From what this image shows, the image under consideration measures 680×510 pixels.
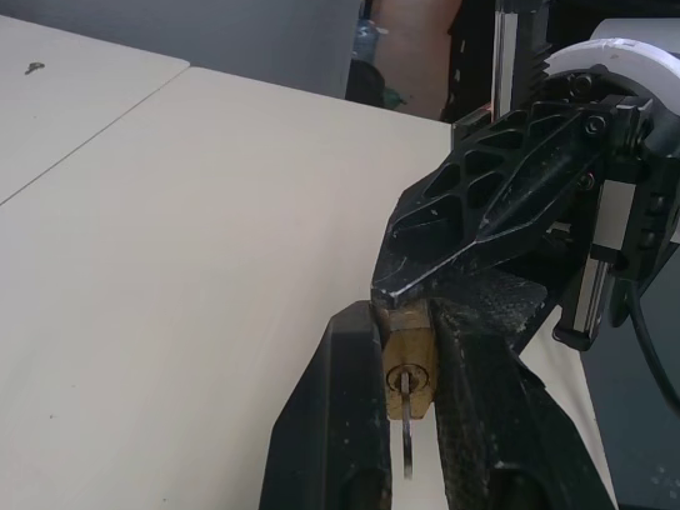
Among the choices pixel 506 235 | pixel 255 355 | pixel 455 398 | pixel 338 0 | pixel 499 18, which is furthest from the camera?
pixel 338 0

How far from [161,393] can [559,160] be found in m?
0.20

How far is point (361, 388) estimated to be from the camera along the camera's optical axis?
0.226 ft

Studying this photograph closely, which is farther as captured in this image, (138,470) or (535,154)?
(138,470)

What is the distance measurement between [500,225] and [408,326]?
0.03 meters

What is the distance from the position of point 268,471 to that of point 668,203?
11.0cm

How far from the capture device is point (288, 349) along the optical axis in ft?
0.86

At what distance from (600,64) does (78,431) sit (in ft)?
0.77

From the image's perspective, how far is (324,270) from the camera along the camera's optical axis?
0.32 m

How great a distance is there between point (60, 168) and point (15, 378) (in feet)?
0.63

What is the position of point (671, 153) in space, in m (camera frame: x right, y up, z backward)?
(0.077, 0.024, -0.110)

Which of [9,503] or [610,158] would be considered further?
[9,503]

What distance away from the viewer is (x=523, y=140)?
11.0 cm

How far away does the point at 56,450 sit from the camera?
20.0 cm

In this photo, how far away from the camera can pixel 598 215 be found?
0.400ft

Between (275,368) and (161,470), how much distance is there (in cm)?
7.1

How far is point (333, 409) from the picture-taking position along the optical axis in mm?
65

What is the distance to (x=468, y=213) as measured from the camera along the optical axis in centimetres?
9.2

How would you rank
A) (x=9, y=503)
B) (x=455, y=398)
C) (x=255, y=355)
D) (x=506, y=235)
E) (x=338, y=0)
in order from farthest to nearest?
(x=338, y=0) > (x=255, y=355) > (x=9, y=503) > (x=506, y=235) > (x=455, y=398)

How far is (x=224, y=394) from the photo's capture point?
23.4cm

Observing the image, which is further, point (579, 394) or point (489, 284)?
point (579, 394)

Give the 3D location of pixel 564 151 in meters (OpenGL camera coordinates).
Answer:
(0.051, 0.023, -0.110)

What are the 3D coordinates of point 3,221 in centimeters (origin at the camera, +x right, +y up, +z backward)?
(-20.6, 2.0, -30.6)
